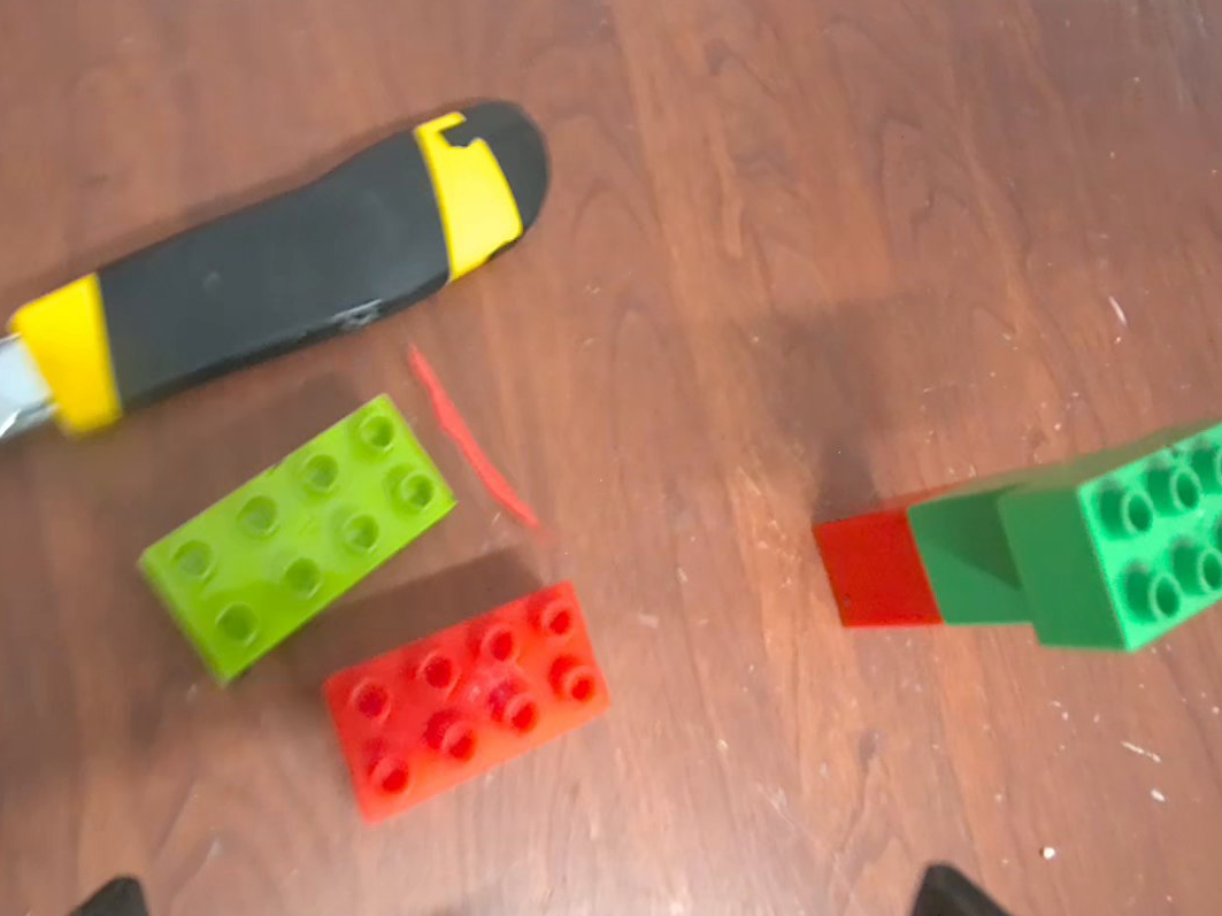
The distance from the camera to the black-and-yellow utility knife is 194 mm.
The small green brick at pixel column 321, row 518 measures 31 mm across.
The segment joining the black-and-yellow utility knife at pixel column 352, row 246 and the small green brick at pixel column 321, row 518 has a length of 65 mm.
